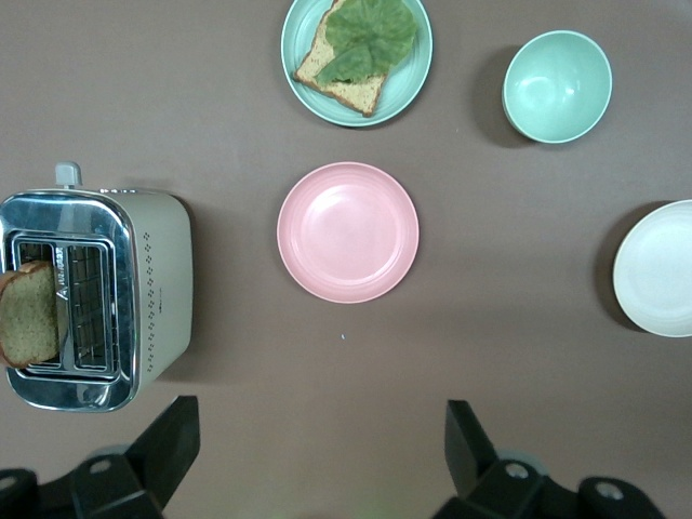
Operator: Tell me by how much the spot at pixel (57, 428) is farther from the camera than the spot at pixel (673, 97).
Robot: Something like 9.7 cm.
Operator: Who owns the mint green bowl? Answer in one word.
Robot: Unknown
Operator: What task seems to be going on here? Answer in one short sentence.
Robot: A robot seems to be making a sandwich.
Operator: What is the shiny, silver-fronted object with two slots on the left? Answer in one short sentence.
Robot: It is a toaster.
